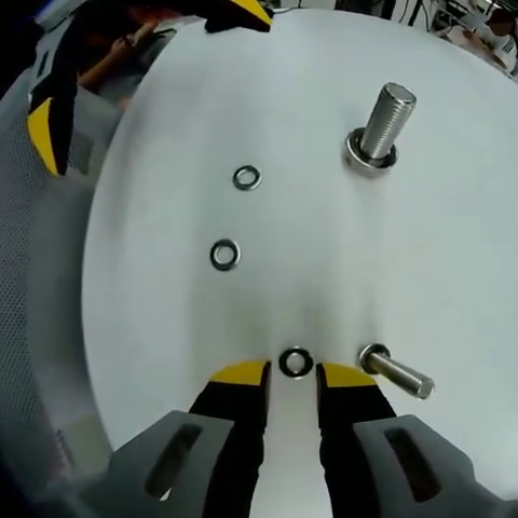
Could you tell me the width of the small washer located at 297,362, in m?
0.020 meters

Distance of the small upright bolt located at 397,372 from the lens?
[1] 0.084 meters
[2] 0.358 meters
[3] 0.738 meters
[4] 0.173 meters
[1] 0.084 meters

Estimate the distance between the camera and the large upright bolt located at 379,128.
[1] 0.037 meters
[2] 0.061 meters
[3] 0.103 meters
[3] 0.103 meters

